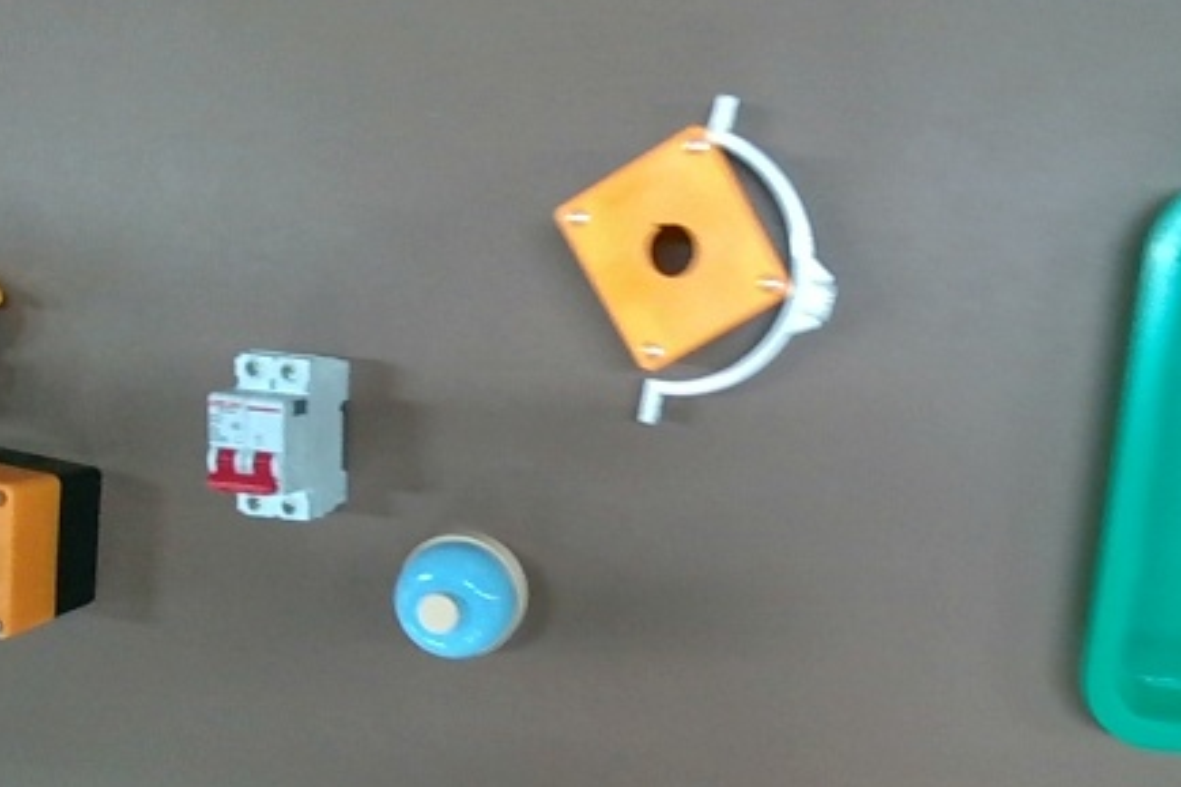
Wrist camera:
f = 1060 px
Working right-to-left across the frame, which of the blue round button at pixel [461, 600] and the circuit breaker gets handled last, the circuit breaker or the blue round button at pixel [461, 600]?
A. the circuit breaker B. the blue round button
Answer: A
Starting your eye at the circuit breaker in the image and moving it to the blue round button at pixel [461, 600], does your gaze move right or left?
A. right B. left
Answer: A
